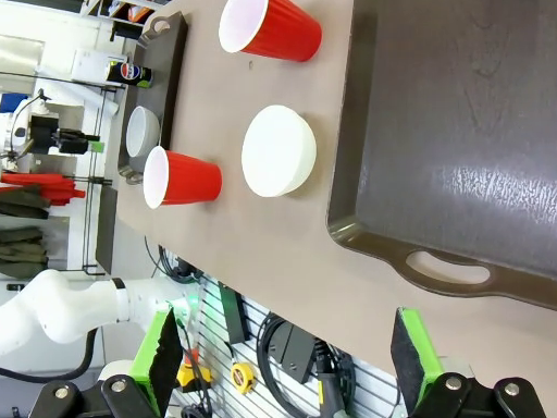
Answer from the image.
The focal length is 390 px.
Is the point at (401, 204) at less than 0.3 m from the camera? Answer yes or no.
No.
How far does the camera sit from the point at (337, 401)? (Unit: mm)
Looks like 567 mm.
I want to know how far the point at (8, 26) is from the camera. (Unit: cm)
287.3 cm, roughly.
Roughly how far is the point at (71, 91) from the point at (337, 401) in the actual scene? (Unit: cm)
Estimated: 397.6 cm.
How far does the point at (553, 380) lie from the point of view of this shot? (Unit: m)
0.253 m or so.
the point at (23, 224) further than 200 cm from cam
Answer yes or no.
Yes.
